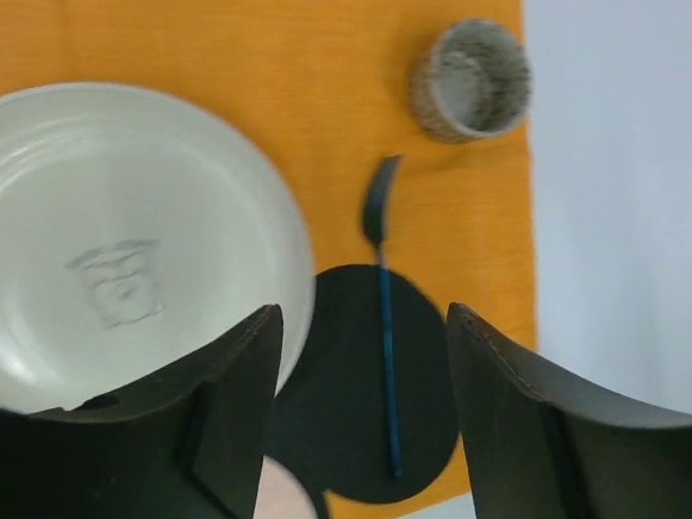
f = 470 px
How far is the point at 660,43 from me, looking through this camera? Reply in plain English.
The camera is separated from the point at 660,43 by 373mm.

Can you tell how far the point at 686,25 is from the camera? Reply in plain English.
The point at 686,25 appears at a camera distance of 382mm.

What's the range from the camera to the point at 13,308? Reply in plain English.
From the lens, the point at 13,308 is about 232mm away.

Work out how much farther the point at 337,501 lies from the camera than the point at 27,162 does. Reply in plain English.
Behind the point at 27,162, at a greater camera distance, sits the point at 337,501, by 71mm.

